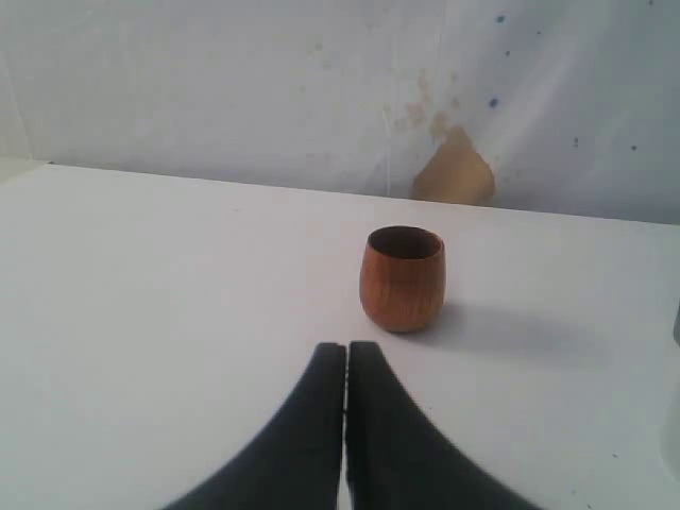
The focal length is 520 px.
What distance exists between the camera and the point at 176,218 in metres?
0.665

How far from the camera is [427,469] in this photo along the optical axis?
0.069 metres

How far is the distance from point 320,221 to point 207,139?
0.240 metres

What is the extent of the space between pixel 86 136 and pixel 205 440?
628mm

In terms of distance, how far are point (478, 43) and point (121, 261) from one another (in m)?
0.500

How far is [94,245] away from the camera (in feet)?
1.929

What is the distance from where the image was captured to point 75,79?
77.8cm

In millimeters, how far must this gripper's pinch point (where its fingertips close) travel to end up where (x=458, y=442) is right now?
272

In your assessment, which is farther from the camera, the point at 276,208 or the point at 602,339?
the point at 276,208

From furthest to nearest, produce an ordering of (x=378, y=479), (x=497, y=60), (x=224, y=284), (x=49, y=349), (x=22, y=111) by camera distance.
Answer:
(x=22, y=111) → (x=497, y=60) → (x=224, y=284) → (x=49, y=349) → (x=378, y=479)

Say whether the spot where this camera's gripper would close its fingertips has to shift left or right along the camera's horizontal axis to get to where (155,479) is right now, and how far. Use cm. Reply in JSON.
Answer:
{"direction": "left", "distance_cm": 11.3}

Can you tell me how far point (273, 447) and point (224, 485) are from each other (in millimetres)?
11

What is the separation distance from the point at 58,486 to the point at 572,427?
0.337m

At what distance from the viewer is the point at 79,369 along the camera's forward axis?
16.03 inches

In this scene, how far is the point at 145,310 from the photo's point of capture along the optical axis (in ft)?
1.571

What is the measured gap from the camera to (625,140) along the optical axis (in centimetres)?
69.0

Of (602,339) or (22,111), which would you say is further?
(22,111)

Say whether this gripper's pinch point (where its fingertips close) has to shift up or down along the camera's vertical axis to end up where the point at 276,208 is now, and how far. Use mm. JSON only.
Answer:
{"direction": "up", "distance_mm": 63}

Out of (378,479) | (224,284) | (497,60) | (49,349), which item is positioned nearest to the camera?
(378,479)

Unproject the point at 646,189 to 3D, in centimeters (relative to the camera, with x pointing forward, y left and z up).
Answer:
(71.6, -41.8, 5.7)

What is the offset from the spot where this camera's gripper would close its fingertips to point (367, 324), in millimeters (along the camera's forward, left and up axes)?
(353, -24, -52)

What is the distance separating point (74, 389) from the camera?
38.7cm

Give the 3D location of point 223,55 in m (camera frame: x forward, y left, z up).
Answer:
(0.723, 0.157, 0.242)

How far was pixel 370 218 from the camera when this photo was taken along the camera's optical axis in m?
0.692

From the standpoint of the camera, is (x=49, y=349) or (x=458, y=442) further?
(x=49, y=349)

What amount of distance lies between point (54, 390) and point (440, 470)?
15.53 inches

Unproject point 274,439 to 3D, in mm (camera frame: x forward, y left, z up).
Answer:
(76, 9, -30)
